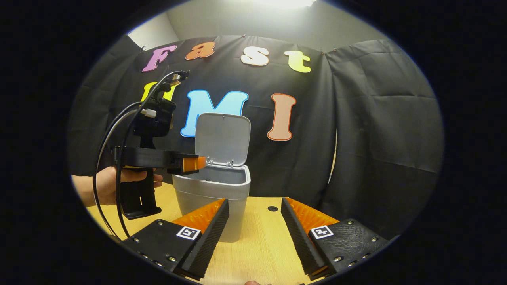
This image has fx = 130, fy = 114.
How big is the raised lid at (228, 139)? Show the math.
Physical span ≈ 19.1 cm
Edge pixels: (195, 136), (249, 142)
Span in pixels = √((249 − 195)² + (142 − 136)²) = 54 px
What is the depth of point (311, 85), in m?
0.669
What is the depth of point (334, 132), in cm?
66.8
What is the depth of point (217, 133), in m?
0.411
